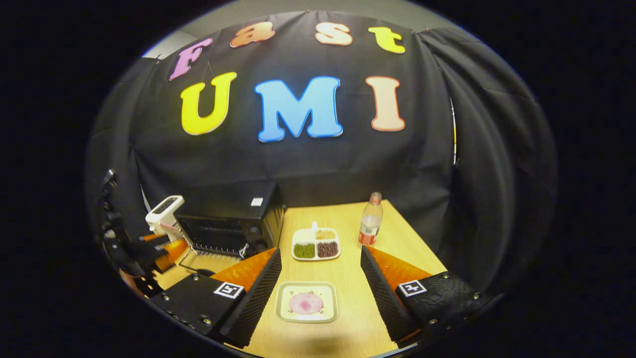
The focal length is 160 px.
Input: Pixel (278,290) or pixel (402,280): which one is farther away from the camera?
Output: I think pixel (278,290).
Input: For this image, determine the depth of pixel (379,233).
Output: Estimated at 53.3 cm.
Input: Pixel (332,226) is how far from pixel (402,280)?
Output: Looks like 54.5 cm.
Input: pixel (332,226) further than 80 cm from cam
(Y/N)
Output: N
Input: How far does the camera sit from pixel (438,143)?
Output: Maybe 58.5 cm.
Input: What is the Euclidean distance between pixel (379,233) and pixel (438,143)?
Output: Estimated: 55.9 cm.
